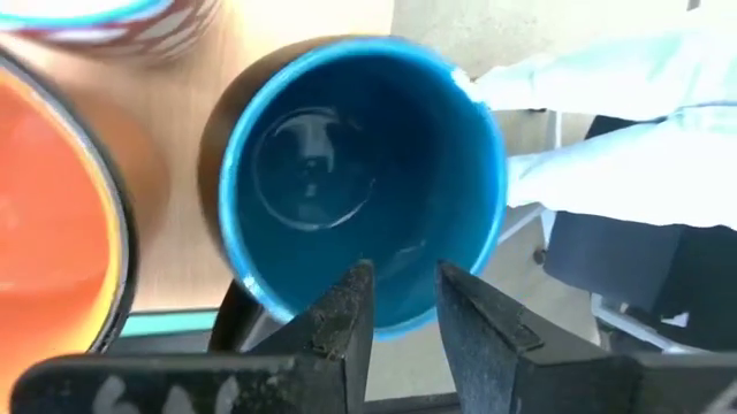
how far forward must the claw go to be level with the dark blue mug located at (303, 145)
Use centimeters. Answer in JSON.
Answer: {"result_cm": 9.0}
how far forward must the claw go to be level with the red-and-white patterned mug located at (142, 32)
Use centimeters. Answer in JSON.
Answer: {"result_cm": 0.8}
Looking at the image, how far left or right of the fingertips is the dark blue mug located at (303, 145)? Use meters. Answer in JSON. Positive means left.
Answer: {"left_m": 0.045}
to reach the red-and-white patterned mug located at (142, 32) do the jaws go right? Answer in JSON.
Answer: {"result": false}
